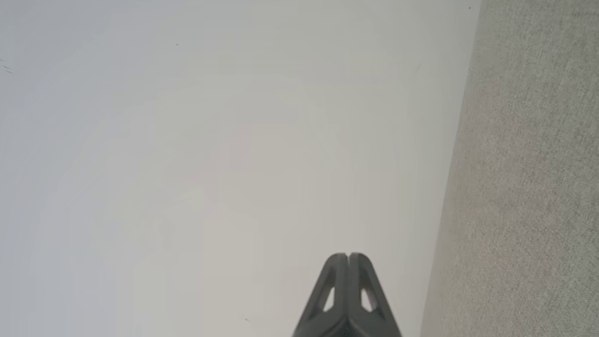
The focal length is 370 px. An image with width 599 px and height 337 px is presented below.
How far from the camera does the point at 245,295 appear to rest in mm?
725

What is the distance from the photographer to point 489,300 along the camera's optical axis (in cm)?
26.9

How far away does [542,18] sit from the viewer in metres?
0.222

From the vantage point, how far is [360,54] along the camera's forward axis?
550 millimetres

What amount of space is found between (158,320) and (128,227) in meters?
0.218

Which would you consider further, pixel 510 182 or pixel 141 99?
pixel 141 99

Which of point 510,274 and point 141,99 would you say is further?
point 141,99

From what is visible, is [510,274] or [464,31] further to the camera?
[464,31]

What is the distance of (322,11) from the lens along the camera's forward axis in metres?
0.534

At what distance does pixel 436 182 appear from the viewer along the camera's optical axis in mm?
606

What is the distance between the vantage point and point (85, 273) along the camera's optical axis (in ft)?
2.394

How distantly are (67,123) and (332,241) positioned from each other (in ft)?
1.548

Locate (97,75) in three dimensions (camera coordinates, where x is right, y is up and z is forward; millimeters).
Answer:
(-298, 137, 590)

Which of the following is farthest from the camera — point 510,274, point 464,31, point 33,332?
point 33,332

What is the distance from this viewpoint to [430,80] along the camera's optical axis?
1.805 feet

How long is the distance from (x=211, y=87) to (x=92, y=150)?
8.95 inches

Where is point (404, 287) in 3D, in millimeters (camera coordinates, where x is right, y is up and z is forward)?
(208, -238, 695)

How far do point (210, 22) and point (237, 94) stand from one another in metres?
0.105

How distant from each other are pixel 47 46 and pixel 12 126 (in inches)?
6.02

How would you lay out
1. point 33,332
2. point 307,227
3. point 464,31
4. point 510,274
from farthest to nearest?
point 33,332 → point 307,227 → point 464,31 → point 510,274

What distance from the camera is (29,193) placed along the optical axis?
0.677 m

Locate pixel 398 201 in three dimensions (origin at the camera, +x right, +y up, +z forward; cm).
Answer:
(17.4, -5.8, 62.8)

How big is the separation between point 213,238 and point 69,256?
0.900ft
